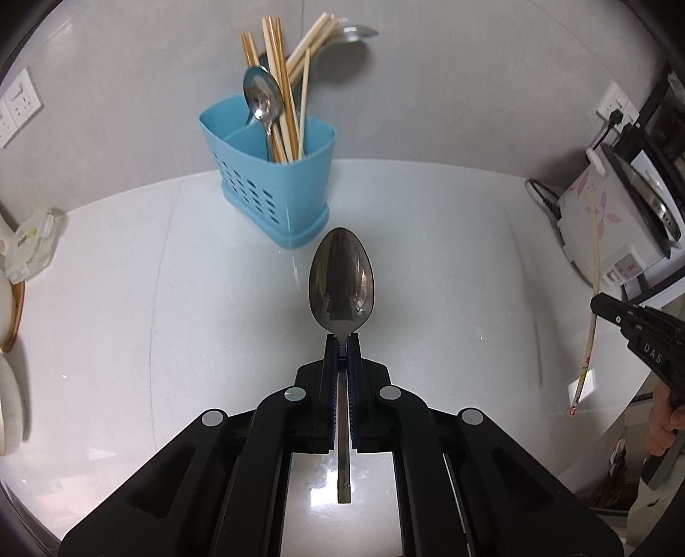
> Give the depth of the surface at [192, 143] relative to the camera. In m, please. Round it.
Roughly 0.29 metres.
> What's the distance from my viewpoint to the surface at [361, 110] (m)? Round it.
Roughly 0.30 metres.
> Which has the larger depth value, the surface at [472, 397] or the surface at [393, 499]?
The surface at [472, 397].
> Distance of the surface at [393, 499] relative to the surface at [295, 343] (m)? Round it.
Roughly 0.21 metres.
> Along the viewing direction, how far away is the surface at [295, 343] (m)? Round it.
Roughly 0.27 metres.
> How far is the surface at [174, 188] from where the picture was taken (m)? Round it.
Roughly 0.34 metres.
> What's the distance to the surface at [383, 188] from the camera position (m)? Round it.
Roughly 0.37 metres.
